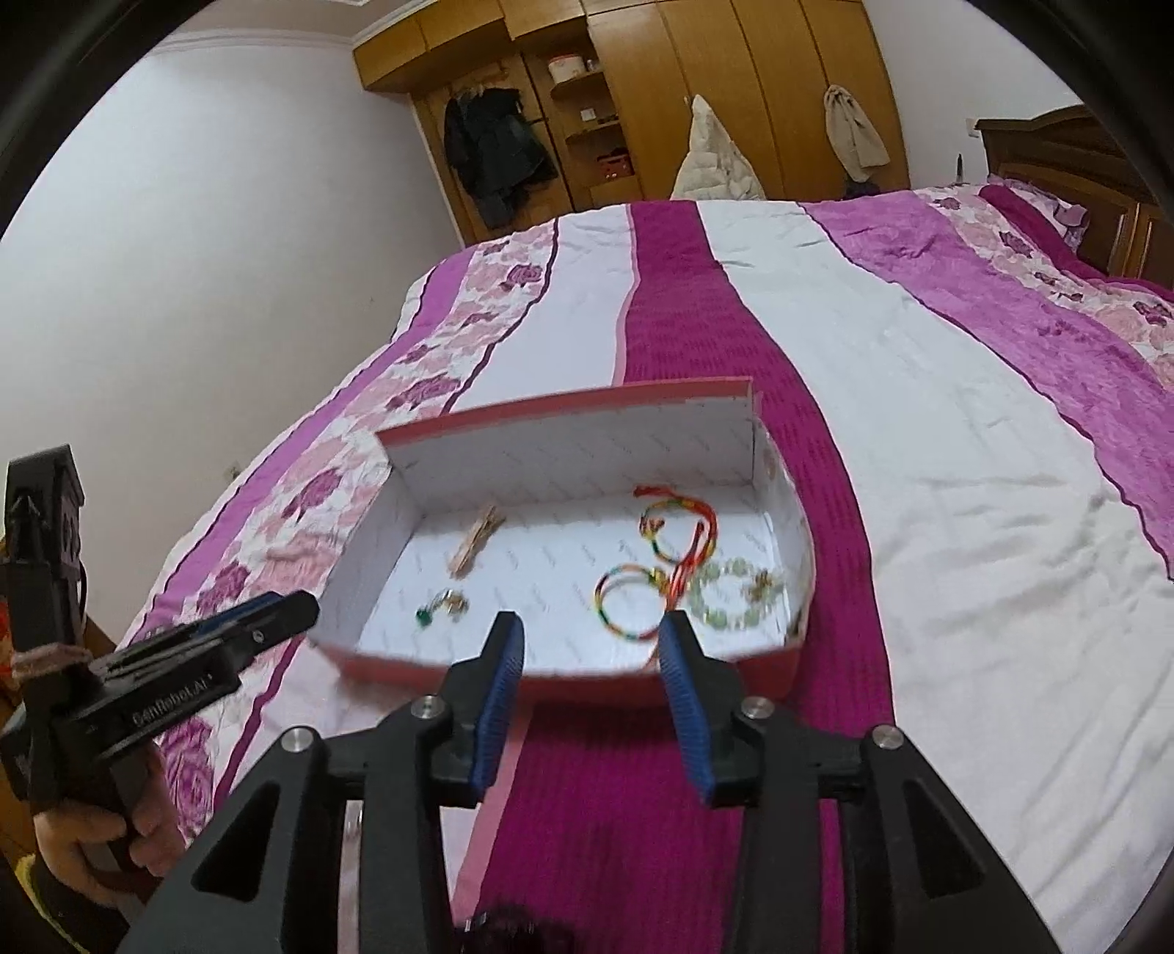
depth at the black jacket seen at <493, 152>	216.7 centimetres
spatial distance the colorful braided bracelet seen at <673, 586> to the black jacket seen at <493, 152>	309.3 centimetres
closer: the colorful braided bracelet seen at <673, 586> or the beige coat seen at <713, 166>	the colorful braided bracelet
